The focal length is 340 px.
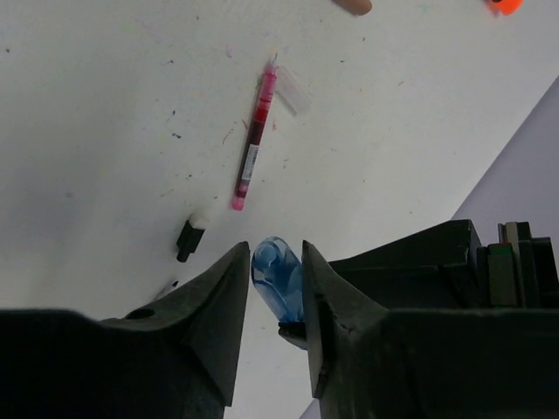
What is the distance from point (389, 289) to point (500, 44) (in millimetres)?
400

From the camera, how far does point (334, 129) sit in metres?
0.31

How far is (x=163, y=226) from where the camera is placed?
0.26 metres

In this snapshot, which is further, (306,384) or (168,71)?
(306,384)

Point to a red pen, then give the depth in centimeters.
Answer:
[252, 145], 26.0 centimeters

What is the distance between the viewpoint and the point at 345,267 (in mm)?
152

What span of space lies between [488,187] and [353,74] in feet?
1.36

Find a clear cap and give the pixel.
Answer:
(293, 93)

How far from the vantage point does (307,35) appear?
0.811 feet

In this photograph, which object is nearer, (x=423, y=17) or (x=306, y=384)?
(x=423, y=17)

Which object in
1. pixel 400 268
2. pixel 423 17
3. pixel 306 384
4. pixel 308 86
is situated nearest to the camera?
pixel 400 268

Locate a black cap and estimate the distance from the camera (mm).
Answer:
[188,238], 269 mm

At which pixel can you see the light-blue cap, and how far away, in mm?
[277, 280], 128 mm

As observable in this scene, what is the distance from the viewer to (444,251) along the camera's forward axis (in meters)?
0.13

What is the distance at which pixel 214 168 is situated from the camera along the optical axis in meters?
0.26

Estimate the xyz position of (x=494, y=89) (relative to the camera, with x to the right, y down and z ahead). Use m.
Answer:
(0.275, -0.156, 0.448)

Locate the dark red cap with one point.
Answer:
(353, 6)

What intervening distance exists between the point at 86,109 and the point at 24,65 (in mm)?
33

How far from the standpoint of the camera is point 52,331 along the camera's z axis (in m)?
0.03

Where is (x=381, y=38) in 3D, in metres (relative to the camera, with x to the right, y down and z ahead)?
(0.081, -0.143, 0.289)

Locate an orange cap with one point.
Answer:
(505, 4)

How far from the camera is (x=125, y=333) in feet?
0.14

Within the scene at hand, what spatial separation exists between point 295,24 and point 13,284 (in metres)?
0.25
